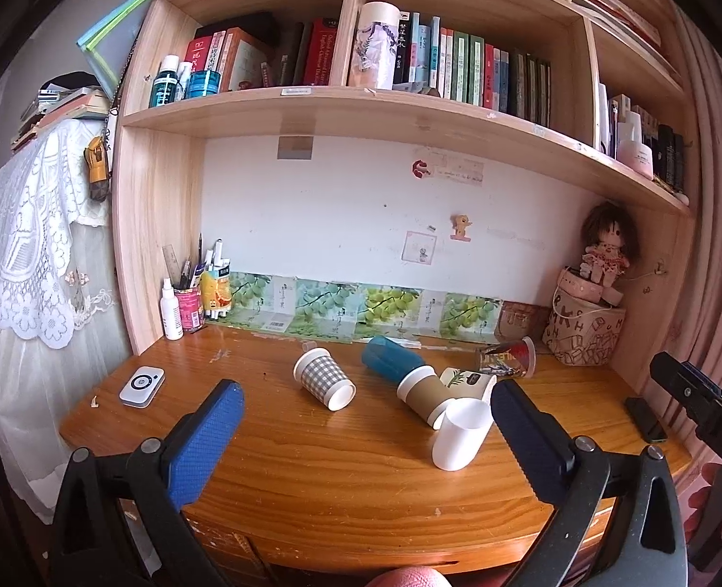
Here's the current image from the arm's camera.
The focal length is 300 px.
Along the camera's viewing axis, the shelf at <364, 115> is 15.5 in out.
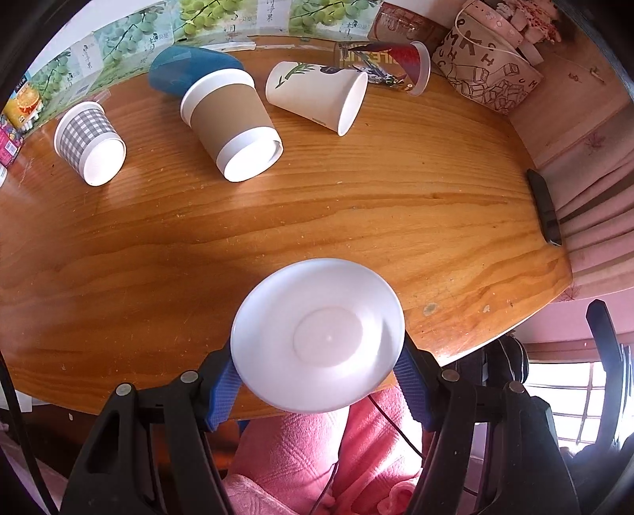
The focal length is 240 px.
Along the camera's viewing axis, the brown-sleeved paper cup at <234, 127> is 5.7 in out.
